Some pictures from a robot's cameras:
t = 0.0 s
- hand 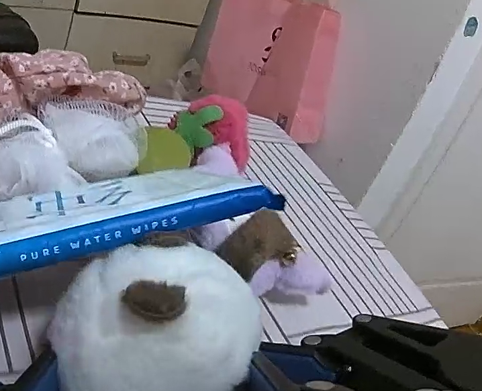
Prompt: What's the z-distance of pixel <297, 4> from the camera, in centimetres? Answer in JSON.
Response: {"result_cm": 91.5}

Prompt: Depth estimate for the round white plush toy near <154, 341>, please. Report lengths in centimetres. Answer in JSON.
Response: {"result_cm": 12.5}

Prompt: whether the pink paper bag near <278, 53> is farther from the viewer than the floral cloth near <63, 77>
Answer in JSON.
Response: {"result": true}

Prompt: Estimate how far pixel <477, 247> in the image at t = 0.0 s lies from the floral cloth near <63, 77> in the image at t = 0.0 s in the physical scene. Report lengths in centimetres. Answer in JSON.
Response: {"result_cm": 123.7}

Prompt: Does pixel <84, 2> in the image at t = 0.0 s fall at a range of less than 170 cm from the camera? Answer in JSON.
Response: {"result": true}

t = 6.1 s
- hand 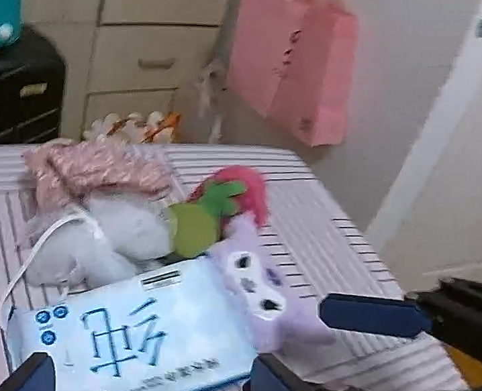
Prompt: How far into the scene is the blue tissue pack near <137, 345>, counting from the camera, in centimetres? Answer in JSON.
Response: {"result_cm": 24.4}

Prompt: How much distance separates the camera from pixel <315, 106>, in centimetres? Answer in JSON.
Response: {"result_cm": 93.1}

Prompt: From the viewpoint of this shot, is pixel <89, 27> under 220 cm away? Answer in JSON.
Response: {"result": true}

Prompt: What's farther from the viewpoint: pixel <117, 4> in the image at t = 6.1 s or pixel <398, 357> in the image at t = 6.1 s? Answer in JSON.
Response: {"result": "pixel <117, 4> in the image at t = 6.1 s"}

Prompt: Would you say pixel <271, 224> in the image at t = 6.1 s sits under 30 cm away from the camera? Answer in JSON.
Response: {"result": false}

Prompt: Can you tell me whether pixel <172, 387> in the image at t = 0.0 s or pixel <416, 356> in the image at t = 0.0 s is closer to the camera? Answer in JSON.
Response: {"result": "pixel <172, 387> in the image at t = 0.0 s"}

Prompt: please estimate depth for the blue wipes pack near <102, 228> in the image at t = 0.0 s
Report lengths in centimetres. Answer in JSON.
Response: {"result_cm": 14.9}

